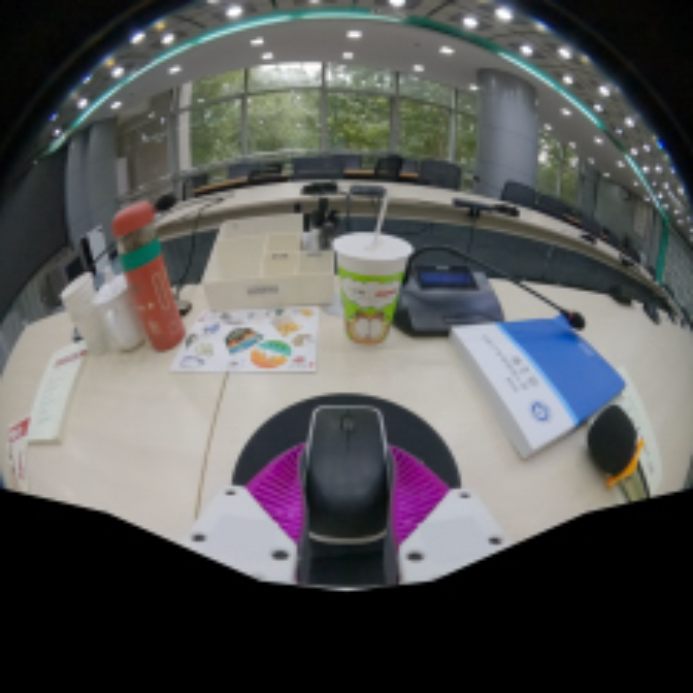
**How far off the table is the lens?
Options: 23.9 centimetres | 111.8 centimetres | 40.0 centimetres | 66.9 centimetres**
23.9 centimetres

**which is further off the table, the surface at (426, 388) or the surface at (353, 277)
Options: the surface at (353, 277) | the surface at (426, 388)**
the surface at (353, 277)

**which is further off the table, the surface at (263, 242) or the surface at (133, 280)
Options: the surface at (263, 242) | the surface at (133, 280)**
the surface at (133, 280)

